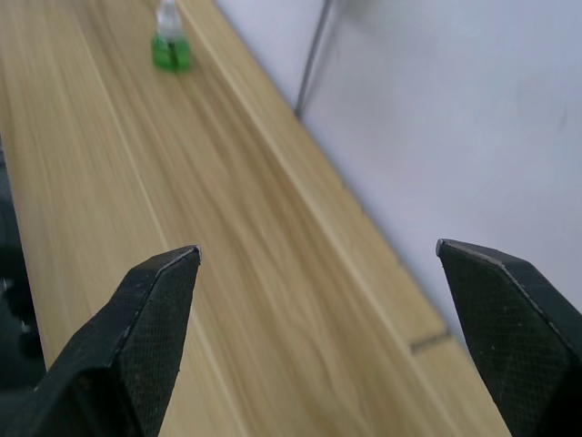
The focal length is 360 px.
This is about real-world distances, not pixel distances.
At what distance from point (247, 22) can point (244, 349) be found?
18.09 inches

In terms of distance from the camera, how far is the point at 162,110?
425 mm

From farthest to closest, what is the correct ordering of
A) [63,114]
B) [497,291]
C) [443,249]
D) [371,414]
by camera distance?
[63,114] → [371,414] → [443,249] → [497,291]

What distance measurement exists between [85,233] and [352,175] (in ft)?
0.94

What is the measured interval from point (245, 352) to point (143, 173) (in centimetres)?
21.2

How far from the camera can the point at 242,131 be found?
0.43 m

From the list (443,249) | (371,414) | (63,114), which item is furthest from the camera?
(63,114)

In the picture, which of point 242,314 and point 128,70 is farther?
point 128,70

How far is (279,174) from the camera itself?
1.343 ft

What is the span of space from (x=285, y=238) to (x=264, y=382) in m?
0.14

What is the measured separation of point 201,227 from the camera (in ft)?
1.15

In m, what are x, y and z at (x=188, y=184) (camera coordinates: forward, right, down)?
(0.374, -0.108, -0.036)

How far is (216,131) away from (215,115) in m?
0.03

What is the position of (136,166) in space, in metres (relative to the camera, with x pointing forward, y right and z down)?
(0.373, -0.162, -0.056)

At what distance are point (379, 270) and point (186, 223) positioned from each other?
0.655 feet

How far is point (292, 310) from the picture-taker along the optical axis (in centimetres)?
32.0

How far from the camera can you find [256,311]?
1.026 ft

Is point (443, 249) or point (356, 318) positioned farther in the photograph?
point (356, 318)

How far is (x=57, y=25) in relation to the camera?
471mm

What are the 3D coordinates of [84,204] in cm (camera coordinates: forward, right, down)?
(33.6, -19.7, -1.4)

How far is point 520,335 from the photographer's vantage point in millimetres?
67

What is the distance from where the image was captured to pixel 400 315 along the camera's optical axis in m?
0.34

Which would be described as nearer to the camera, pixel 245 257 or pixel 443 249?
pixel 443 249
